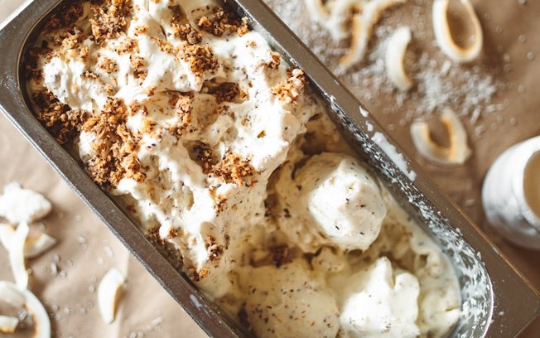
How long does the scoop of ice cream near [341, 200] measure from end to end in cm?
At its longest, the scoop of ice cream near [341, 200] measures roughly 4.5 centimetres.

How big is the curved white fruit slice near [109, 294] along its longest side in cm?
Measured along its longest side, the curved white fruit slice near [109, 294] is about 2.6 centimetres.

Can you see whether the scoop of ice cream near [341, 200] or the curved white fruit slice near [109, 294] is farther from the camera?
Comparing how far the scoop of ice cream near [341, 200] and the curved white fruit slice near [109, 294] are from the camera, the farther is the curved white fruit slice.

